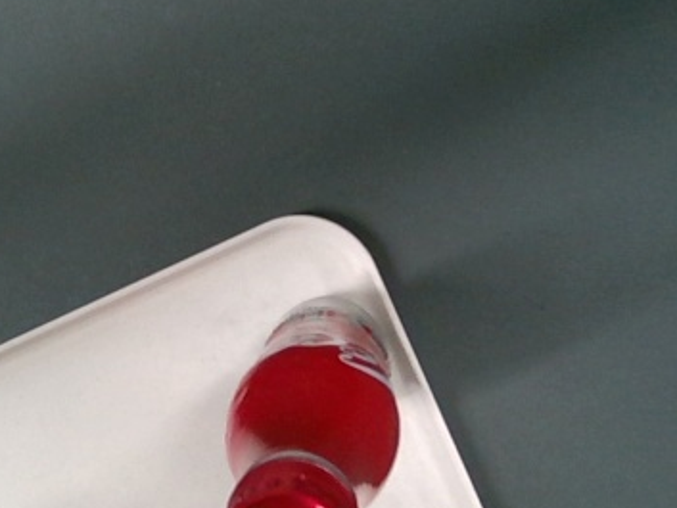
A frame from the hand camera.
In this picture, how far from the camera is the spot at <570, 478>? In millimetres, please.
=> 325
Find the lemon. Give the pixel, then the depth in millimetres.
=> Not found
